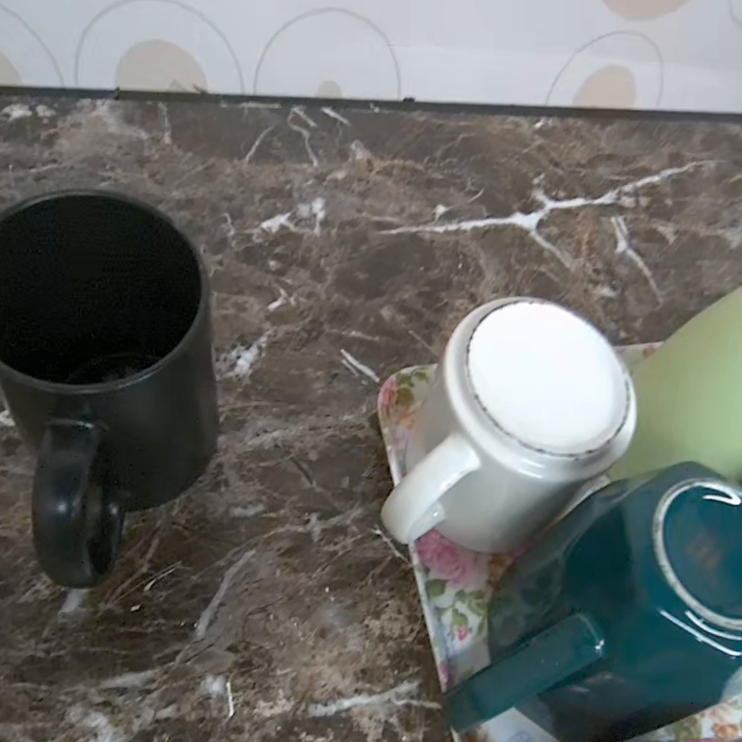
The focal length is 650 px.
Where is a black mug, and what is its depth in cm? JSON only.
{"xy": [86, 347], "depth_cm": 28.8}
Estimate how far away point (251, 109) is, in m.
0.411
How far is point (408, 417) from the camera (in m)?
0.330
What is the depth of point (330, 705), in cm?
27.0
